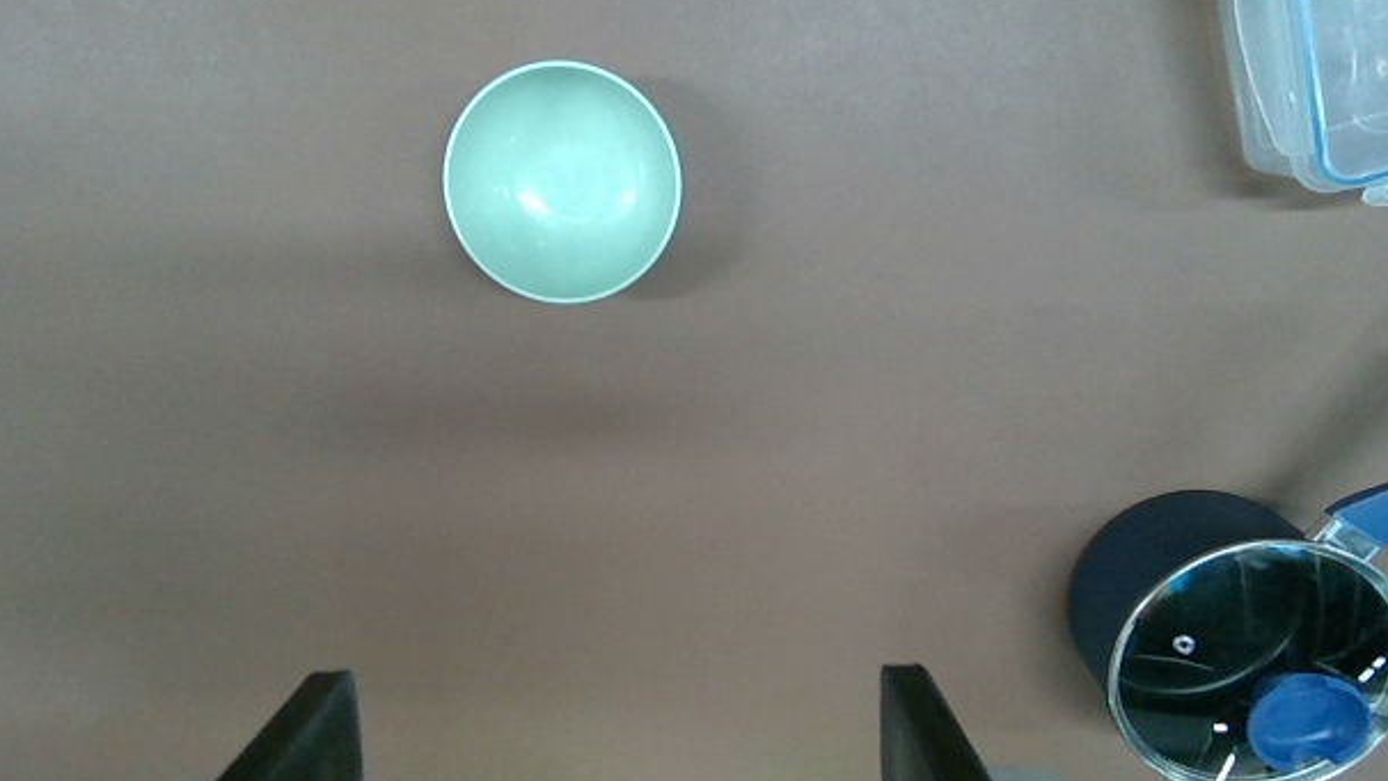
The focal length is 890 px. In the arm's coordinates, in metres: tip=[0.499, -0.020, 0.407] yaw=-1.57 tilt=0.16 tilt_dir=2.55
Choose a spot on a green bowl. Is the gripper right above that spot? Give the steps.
Green bowl: pixel (564, 182)
Going straight down, the gripper lands at: (715, 288)
Gap right in the picture ≈ -0.092 m
Gap up in the picture ≈ 0.068 m
Picture right, in the arm's axes = (cos(yaw), sin(yaw)) = (cos(-1.57), sin(-1.57)) = (0.001, -1.000)
Picture up, in the arm's axes = (-sin(yaw), cos(yaw)) = (1.000, 0.001)
Move = gap right × picture right + gap up × picture up = -0.092 × (0.001, -1.000) + 0.068 × (1.000, 0.001) = (0.068, 0.092) m
New position = tip + move = (0.499, -0.020) + (0.068, 0.092) = (0.567, 0.072) m
Length of the move = √(0.068² + 0.092²) = 0.114 m
Lined up (within 0.02 m)? 0.114 ≥ 0.02, so no
